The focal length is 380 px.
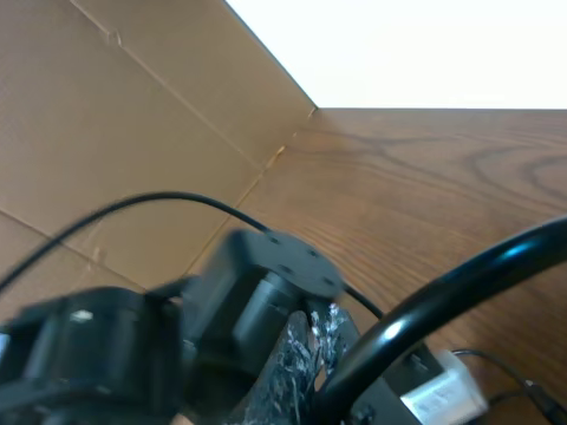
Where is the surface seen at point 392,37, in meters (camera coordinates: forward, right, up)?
(0.585, 0.172, 0.275)

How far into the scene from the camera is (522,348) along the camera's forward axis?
0.34m

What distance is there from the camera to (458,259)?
0.45 m

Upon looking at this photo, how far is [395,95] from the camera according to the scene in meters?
0.71

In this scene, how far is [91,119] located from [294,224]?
1.461 feet

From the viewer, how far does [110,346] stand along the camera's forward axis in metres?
0.19

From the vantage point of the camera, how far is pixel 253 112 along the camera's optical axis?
2.980 ft

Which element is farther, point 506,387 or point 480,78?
point 480,78

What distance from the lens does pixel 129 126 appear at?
0.80 meters

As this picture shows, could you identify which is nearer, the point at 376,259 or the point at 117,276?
the point at 376,259

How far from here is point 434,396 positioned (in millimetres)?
197

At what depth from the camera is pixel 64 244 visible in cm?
81.1

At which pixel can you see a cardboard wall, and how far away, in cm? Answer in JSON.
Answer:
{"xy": [92, 130], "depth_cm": 77.6}

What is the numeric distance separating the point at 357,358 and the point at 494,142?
1.785ft

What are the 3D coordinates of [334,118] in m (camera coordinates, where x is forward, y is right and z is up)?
(0.886, 0.121, 0.219)

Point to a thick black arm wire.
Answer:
[504,272]

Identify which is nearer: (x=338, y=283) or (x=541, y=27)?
(x=338, y=283)

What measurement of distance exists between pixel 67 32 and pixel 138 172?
0.28m

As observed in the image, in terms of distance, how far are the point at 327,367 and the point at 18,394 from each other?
6.36 inches
